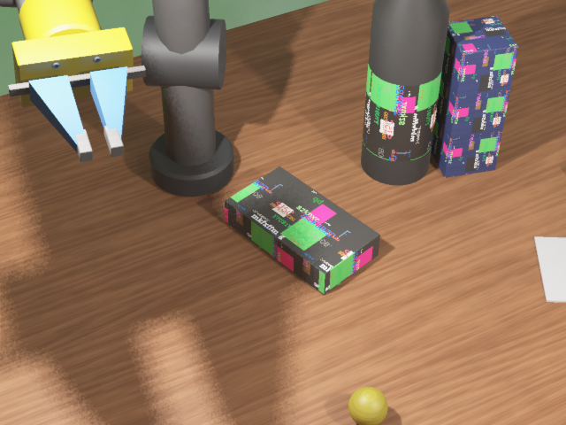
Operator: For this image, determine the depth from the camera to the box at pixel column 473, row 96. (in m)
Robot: 1.29
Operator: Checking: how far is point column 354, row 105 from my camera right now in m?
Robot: 1.48
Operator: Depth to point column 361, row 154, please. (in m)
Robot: 1.39
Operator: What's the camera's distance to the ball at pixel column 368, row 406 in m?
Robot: 1.07
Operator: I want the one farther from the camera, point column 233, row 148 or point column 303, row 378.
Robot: point column 233, row 148
